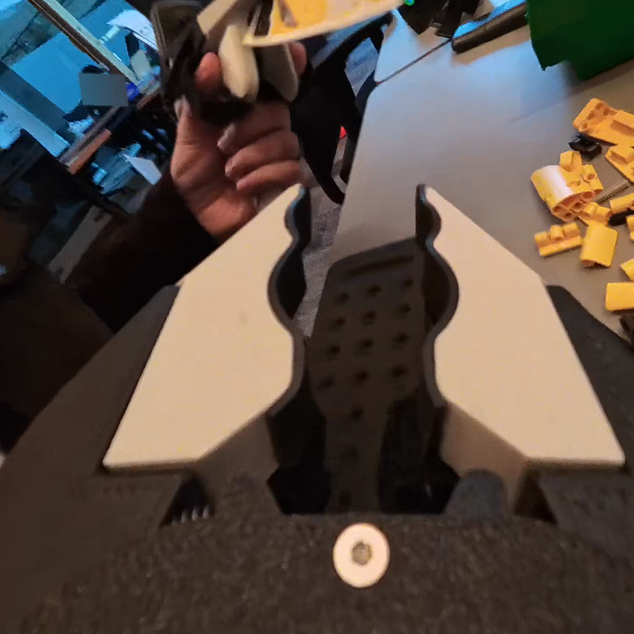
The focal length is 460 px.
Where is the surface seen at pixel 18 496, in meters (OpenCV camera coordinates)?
(-0.037, 0.021, 0.069)

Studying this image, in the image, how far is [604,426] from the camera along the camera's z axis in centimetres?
6.6

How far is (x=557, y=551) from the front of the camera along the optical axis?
0.052m

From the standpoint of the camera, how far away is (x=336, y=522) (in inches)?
2.27

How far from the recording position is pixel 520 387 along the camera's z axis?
2.85 inches

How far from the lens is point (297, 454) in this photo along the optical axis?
0.830 ft

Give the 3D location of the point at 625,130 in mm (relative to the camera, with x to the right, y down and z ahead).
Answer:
(197, -119, 253)

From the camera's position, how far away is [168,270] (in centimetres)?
40.9

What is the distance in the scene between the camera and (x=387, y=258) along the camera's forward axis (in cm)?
31.5

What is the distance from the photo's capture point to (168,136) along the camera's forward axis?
11.775ft

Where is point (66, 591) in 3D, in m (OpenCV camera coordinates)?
(-0.025, 0.027, 0.056)

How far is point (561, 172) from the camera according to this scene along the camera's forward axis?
0.855 feet
